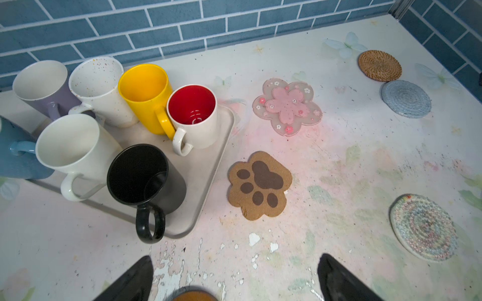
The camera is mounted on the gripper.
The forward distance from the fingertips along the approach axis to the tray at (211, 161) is 9.3 in.
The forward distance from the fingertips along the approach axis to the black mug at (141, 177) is 7.3 in.
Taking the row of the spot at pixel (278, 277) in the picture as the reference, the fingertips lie above it.
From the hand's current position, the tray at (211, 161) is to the left.
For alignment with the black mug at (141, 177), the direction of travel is left.
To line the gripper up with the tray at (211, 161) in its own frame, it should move 1.9 in left and 2.6 in down.
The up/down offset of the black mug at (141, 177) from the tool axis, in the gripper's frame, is 2.7 in down.
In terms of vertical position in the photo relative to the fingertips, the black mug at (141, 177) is further up.
